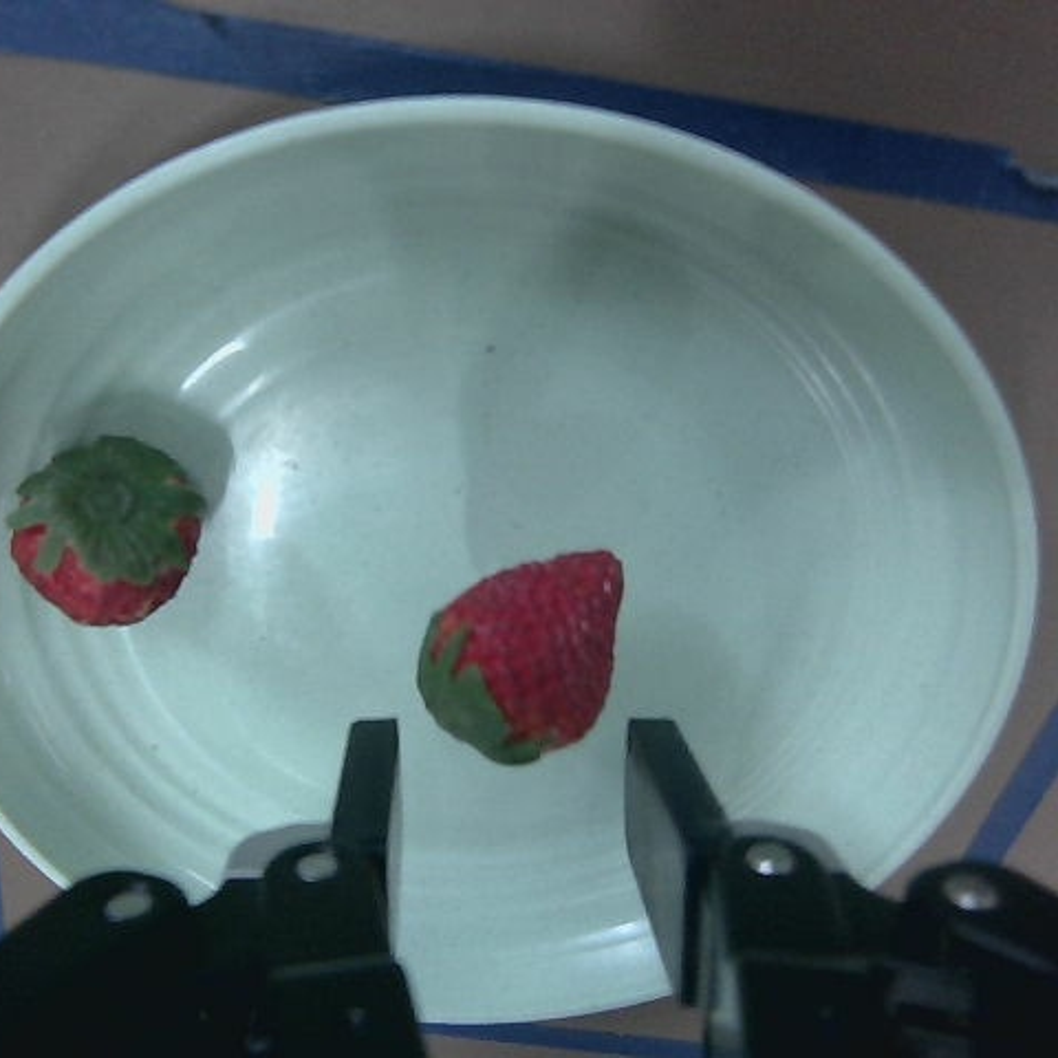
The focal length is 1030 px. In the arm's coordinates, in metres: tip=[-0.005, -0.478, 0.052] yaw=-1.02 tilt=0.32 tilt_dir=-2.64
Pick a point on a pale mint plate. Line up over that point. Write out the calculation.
Pale mint plate: pixel (441, 340)
Where the gripper would land: (515, 724)
Gap right in the image ≈ -0.011 m
Gap up in the image ≈ 0.054 m
Image right, in the arm's axes = (cos(yaw), sin(yaw)) = (cos(-1.02), sin(-1.02)) = (0.523, -0.852)
Image up, in the arm's axes = (-sin(yaw), cos(yaw)) = (0.852, 0.523)
Move = gap right * image right + gap up * image up = -0.011 * (0.523, -0.852) + 0.054 * (0.852, 0.523) = (0.040, 0.038) m
New position = tip + move = (-0.005, -0.478) + (0.040, 0.038) = (0.035, -0.440) m
Distance to move = sqrt(0.040^2 + 0.038^2) = 0.055 m
Lined up before moving (within 0.02 m)? 0.055 >= 0.02, so no
